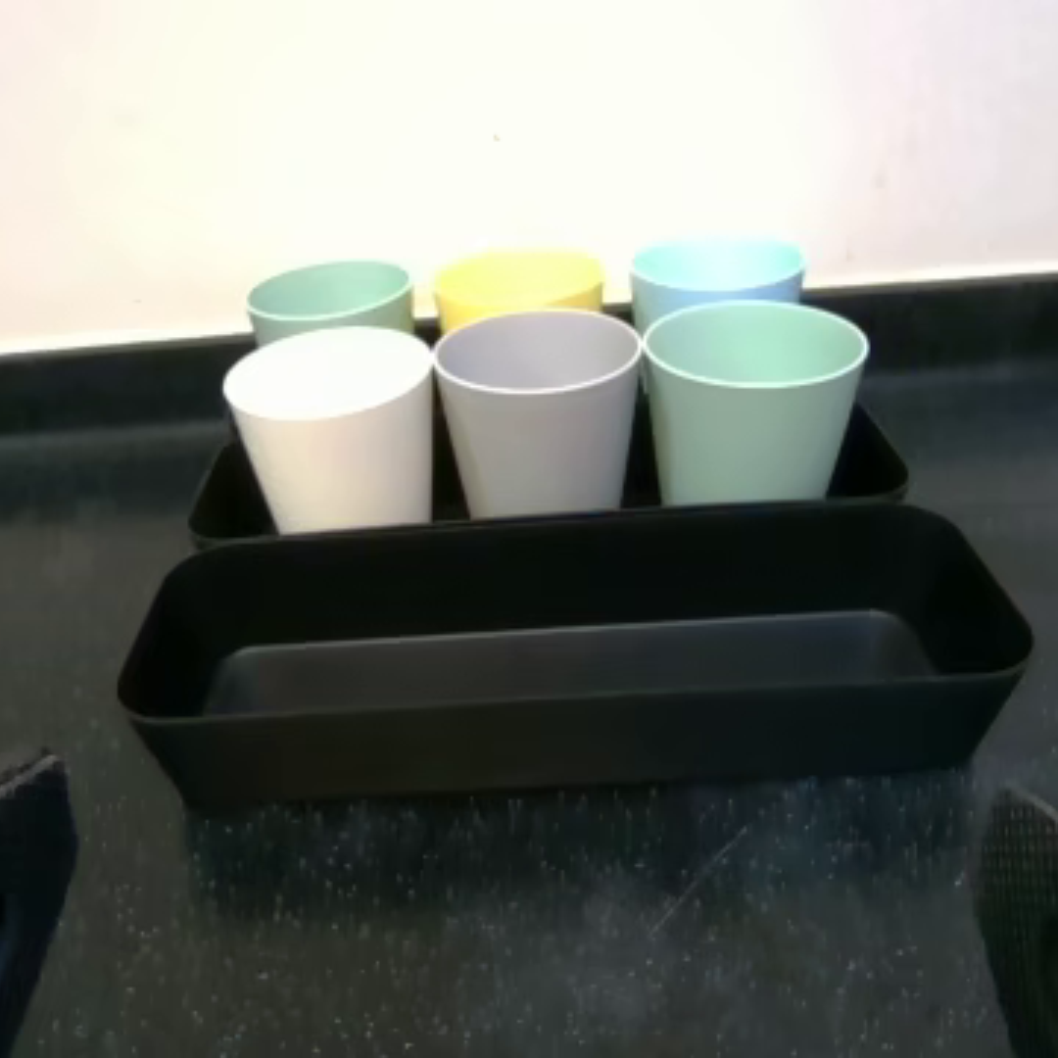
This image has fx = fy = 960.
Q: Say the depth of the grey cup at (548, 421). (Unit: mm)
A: Approximately 313mm.
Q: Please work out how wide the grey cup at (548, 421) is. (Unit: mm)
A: Approximately 63mm.
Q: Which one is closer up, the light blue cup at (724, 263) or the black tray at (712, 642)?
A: The black tray.
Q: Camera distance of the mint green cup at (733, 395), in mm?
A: Approximately 299mm.
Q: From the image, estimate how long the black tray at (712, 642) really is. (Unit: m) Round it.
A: Approximately 0.26m.
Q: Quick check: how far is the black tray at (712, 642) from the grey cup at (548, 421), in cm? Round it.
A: Approximately 10cm.
